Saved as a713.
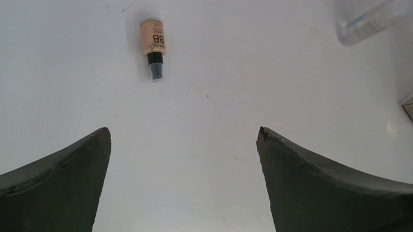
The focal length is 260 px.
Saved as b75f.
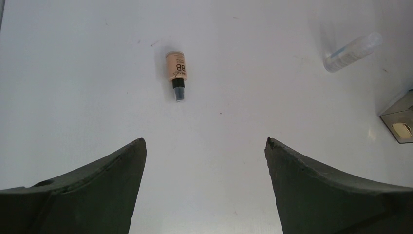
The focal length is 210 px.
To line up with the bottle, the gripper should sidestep right.
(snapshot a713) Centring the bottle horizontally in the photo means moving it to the left.
